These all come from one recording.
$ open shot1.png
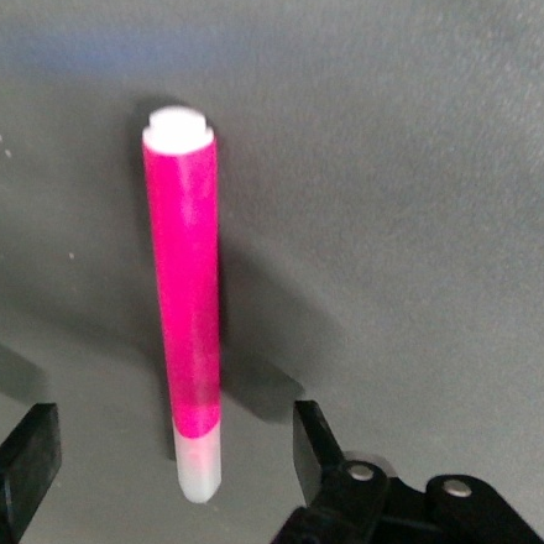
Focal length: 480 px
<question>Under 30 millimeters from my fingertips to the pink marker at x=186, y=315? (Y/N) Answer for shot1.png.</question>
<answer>N.</answer>
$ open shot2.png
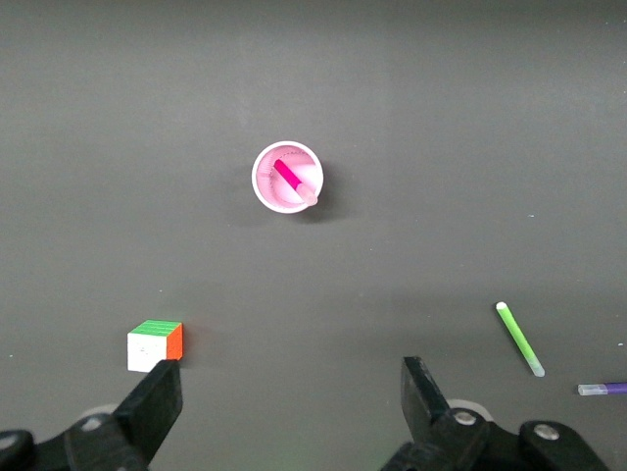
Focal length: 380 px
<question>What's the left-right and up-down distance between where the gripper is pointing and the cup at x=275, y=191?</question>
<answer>48 millimeters left, then 96 millimeters up.</answer>
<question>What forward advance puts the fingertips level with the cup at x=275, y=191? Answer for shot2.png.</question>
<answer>380 millimeters.</answer>
